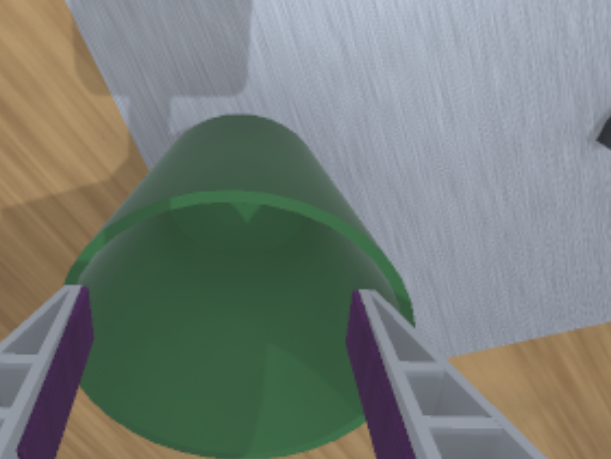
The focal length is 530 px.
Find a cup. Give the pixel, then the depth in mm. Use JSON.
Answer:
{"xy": [231, 296], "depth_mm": 204}

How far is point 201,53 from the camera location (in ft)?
0.577

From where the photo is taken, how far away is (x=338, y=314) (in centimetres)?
17.9

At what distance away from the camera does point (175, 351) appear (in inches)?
7.03

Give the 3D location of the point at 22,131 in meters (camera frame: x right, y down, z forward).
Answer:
(-0.108, -0.037, 0.185)

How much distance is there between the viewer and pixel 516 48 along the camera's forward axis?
0.187 m

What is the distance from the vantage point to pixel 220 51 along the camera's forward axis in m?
0.176

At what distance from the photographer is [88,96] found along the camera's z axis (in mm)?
180

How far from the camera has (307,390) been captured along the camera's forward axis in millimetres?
173

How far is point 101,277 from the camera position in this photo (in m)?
0.149
